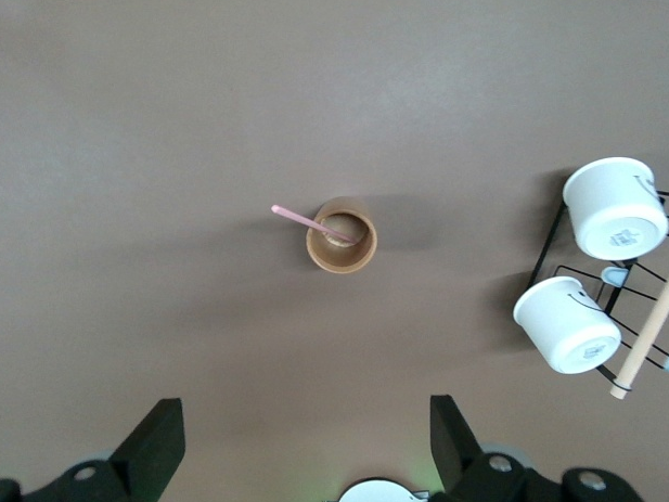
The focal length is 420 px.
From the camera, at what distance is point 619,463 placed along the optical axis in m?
0.693

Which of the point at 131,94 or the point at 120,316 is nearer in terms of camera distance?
the point at 131,94

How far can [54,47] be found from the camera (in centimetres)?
56.4

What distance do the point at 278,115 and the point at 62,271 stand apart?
1.356 ft

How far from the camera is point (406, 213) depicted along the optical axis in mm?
602

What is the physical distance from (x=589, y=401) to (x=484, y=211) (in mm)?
363

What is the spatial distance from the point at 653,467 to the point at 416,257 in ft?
1.790

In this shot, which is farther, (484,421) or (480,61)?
(484,421)

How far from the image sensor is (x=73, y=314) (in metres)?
0.664

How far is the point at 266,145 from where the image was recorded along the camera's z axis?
1.923 ft

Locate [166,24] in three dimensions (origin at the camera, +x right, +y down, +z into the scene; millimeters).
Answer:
(-222, -300, 551)

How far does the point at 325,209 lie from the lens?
1.743 ft

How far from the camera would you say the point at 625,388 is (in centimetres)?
46.7

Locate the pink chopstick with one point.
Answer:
[301, 219]

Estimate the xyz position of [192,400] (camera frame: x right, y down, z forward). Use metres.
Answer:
(-0.235, 0.248, 0.694)

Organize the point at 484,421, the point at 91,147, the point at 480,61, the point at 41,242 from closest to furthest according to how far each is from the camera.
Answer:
the point at 480,61, the point at 91,147, the point at 41,242, the point at 484,421

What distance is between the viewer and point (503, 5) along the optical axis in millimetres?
529

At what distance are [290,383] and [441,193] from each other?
380mm
